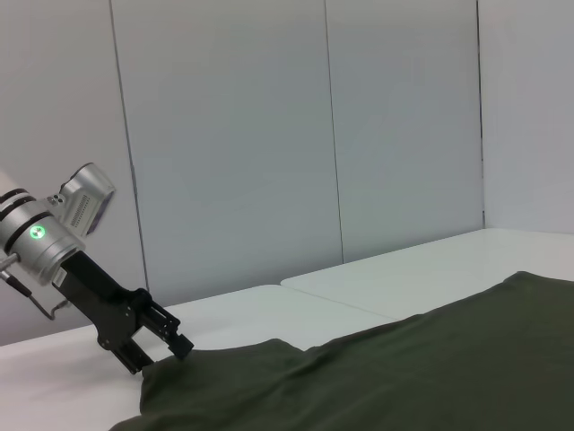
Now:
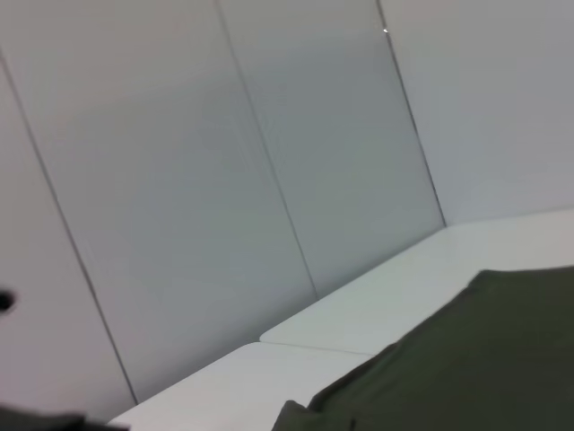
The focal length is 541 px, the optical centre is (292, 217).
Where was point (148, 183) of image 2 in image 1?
[213, 104]
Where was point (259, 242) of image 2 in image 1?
[302, 192]
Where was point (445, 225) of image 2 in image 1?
[484, 226]
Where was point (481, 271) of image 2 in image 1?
[519, 272]
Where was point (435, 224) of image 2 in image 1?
[475, 224]
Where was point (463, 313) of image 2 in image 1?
[496, 304]
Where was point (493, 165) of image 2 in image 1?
[552, 178]
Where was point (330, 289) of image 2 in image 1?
[357, 257]
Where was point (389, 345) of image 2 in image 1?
[416, 314]
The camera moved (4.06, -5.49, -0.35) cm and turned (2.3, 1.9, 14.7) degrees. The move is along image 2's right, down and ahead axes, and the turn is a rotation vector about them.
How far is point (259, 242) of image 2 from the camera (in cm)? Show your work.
Match in image 1: (302, 192)
Lens distortion: small
With the camera's turn undone = (302, 192) rotated by (-2.3, -1.9, -14.7) degrees = (280, 214)
Shift in y = 214 - 242 = -28 px
Pixels from centre = 214 - 217 = -3 px
Depth = (focal length × move down - pixels from centre × move ahead) / shift = (541 × (-5.49) - (-3) × (-0.35)) / (-28) = (-2970.09 - 1.05) / (-28) = -2971.14 / (-28) = 106.1 cm
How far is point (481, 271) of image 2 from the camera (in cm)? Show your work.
Match in image 1: (519, 272)
Lens distortion: small
With the camera's turn undone = (519, 272) rotated by (-2.3, -1.9, -14.7) degrees = (508, 236)
Shift in y = 236 - 271 = -35 px
Pixels from centre = 236 - 217 = 19 px
Depth = (focal length × move down - pixels from centre × move ahead) / shift = (541 × (-5.49) - 19 × (-0.35)) / (-35) = (-2970.09 - (-6.65)) / (-35) = -2963.44 / (-35) = 84.7 cm
